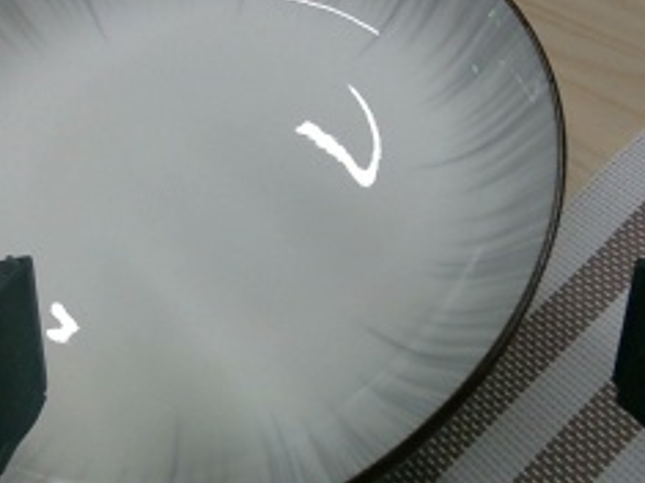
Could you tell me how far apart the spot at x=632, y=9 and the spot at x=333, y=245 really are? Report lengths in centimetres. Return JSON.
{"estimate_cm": 13.5}

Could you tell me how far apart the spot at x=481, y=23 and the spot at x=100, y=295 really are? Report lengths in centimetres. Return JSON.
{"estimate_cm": 13.2}

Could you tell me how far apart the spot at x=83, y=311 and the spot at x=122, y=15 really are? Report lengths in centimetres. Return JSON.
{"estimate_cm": 10.6}

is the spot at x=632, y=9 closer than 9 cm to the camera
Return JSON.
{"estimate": false}

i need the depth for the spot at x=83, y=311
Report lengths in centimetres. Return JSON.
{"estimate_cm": 16.8}

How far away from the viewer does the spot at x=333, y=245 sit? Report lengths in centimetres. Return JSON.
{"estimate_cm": 17.1}

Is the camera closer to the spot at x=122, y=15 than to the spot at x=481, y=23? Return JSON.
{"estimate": false}

